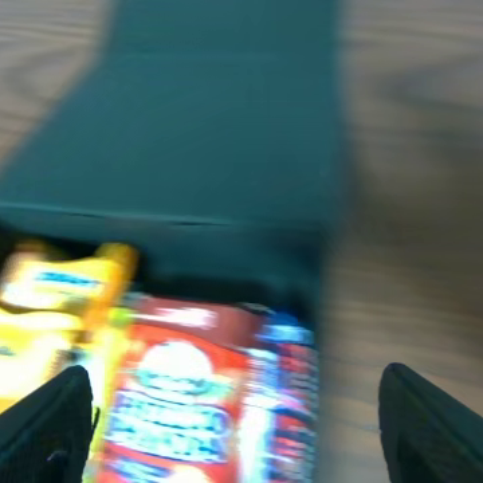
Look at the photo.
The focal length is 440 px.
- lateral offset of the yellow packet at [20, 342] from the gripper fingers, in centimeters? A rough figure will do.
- To line the gripper up with the yellow packet at [20, 342], it needs to move 11 cm to the left.
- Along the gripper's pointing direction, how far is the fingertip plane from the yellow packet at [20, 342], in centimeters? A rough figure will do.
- Depth-wise, along the approach, the yellow packet at [20, 342] lies in front of the fingers by 11 cm.
